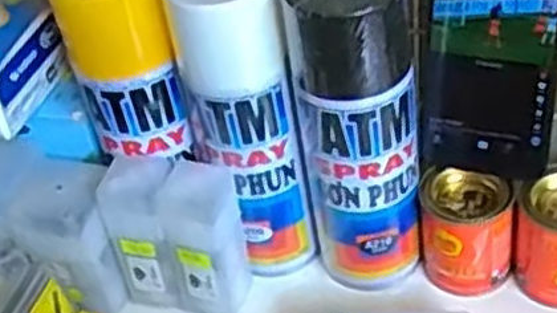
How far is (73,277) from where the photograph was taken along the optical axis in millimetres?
561

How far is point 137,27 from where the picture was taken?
1.639 ft

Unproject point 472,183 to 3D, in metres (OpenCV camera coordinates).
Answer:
(0.116, 0.016, 0.542)

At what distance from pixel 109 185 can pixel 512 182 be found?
23.3cm

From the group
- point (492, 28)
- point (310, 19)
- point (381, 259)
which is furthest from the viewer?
point (381, 259)

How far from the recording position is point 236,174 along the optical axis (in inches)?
20.85

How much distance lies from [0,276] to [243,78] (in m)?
0.186

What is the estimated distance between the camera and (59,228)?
0.536 m

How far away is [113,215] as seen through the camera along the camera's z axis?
54.5cm

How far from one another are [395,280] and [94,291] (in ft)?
0.616

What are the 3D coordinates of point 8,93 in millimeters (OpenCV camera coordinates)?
(-154, -36, 543)

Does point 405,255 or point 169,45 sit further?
point 405,255

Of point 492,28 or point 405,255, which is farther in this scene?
point 405,255

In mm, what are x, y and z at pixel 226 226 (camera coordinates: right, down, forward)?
(-30, 40, 533)

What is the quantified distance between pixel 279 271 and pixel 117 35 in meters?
0.185

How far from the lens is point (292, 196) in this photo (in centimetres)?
55.6

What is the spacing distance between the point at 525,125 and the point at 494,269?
0.093m

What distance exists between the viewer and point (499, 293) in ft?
1.807

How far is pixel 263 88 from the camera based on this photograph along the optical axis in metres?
0.501

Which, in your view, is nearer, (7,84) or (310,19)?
(310,19)

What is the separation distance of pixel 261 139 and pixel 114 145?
3.72 inches

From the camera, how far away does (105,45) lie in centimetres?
50.7

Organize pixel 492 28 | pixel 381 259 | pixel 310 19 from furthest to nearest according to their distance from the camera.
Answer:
pixel 381 259, pixel 492 28, pixel 310 19
